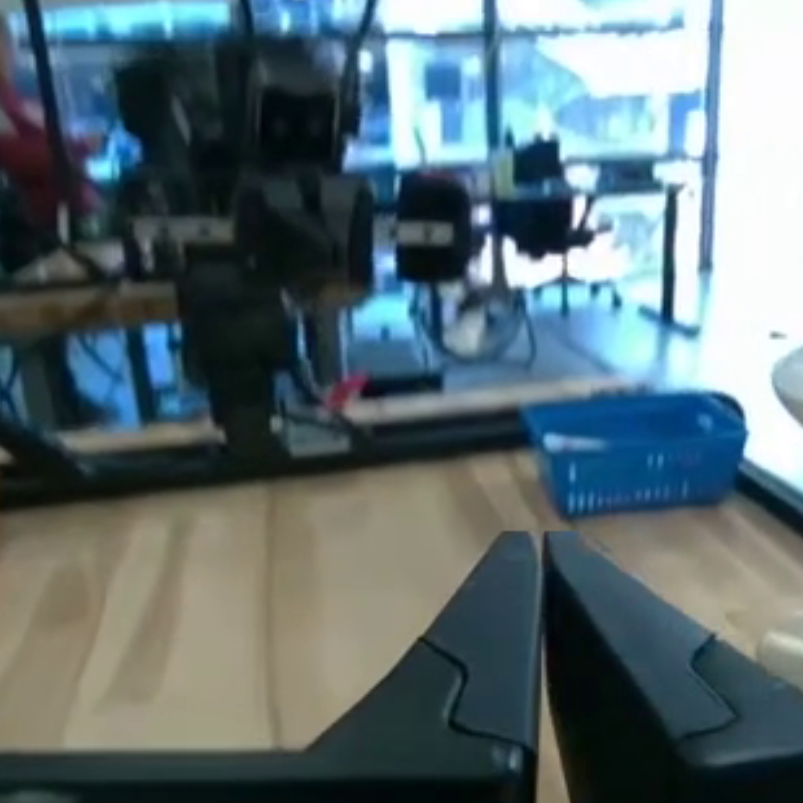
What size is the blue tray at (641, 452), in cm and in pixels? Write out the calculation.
Physical size ~ 14.8 cm
Edges: (539, 462), (745, 441)
Size in the image = sqrt((745 - 539)**2 + (462 - 441)**2) = 207 px
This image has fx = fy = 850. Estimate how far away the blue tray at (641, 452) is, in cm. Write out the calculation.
Distance = focal length * physical size / size in the image = 850 * 14.8 / 207 = 60.8 cm
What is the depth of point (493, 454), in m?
0.740
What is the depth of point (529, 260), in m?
4.491
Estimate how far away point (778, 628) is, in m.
0.437
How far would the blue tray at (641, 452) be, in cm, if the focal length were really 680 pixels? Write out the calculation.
Distance = focal length * physical size / size in the image = 680 * 14.8 / 207 = 48.6 cm
